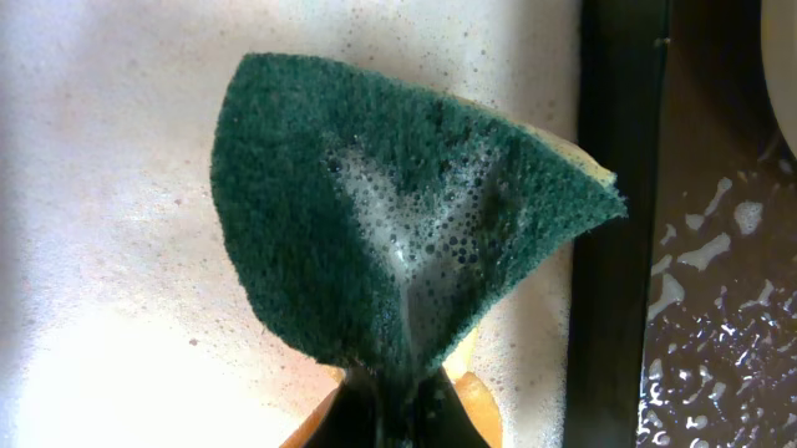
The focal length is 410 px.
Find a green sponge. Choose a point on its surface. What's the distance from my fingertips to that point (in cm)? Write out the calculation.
Where the fingertips would meet: at (394, 368), depth ≈ 9.5 cm
Green sponge: at (400, 200), depth ≈ 8.3 cm
Ahead = object depth - fingertip depth = 8.3 - 9.5 = -1.2 cm
Right of the fingertips ≈ 0.1 cm
Down from the fingertips ≈ -3.9 cm
Total distance = sqrt(ahead^2 + right^2 + down^2) = sqrt((-1.2)^2 + 0.1^2 + (-3.9)^2) = 4.1 cm
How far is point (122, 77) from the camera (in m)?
0.111
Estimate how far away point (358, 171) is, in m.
0.084
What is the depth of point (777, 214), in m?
0.142
